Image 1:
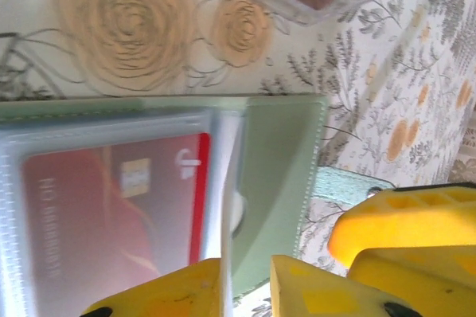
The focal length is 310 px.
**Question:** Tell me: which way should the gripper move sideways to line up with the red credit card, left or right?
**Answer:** left

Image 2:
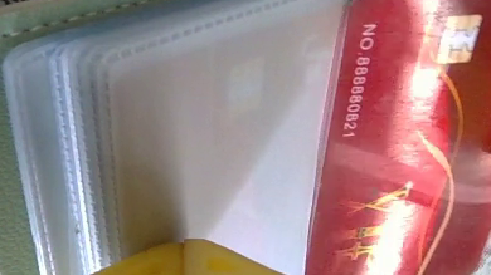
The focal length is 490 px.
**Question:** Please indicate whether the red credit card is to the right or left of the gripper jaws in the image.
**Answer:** right

